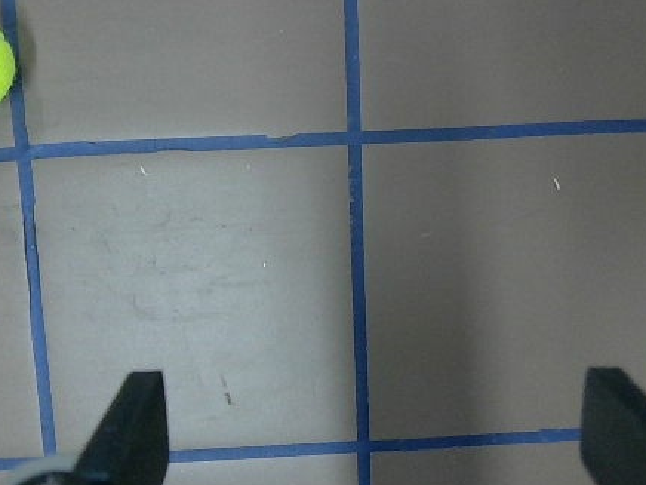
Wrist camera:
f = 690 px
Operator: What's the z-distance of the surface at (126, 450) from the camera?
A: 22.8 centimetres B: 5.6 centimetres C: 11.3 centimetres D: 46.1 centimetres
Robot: C
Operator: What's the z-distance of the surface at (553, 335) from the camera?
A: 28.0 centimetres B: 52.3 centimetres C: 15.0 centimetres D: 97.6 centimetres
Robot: B
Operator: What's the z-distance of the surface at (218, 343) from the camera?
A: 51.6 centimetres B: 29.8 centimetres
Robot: A
